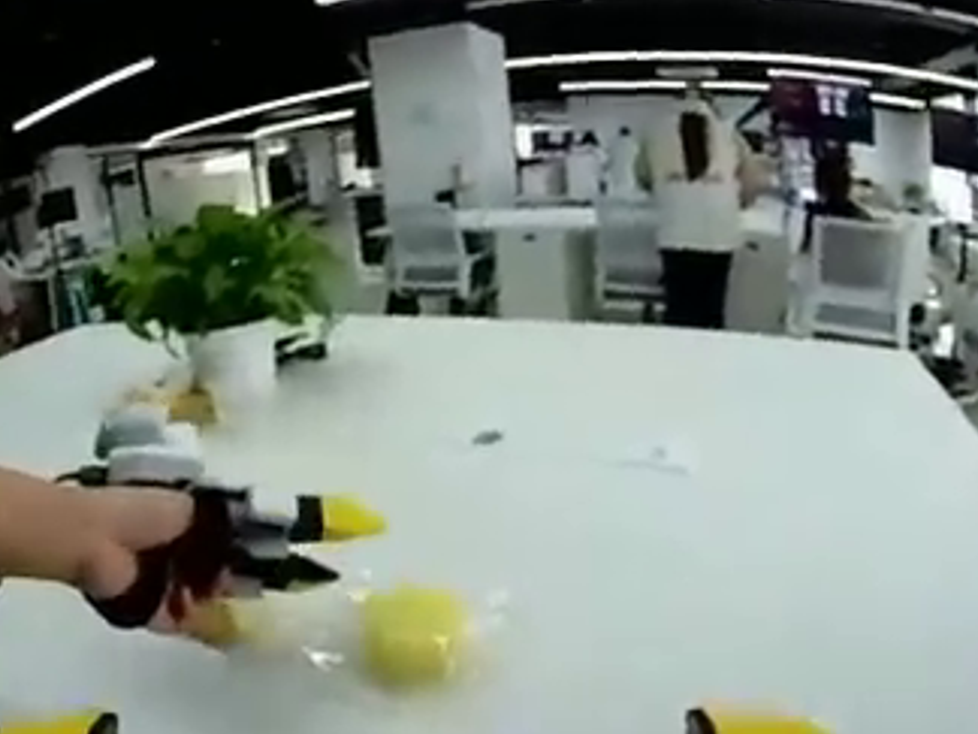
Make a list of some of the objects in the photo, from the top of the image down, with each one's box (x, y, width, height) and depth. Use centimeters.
1. black monitor: [767, 79, 108, 66]; 246.8 cm
2. black monitor: [353, 100, 27, 69]; 546.5 cm
3. black monitor: [266, 154, 39, 48]; 532.9 cm
4. black monitor: [39, 187, 39, 43]; 477.0 cm
5. white office chair: [386, 202, 106, 106]; 361.5 cm
6. green potted plant: [109, 205, 223, 194]; 88.2 cm
7. white office chair: [595, 205, 69, 115]; 316.3 cm
8. white office chair: [791, 217, 127, 130]; 210.3 cm
9. yellow ball: [362, 586, 109, 103]; 41.6 cm

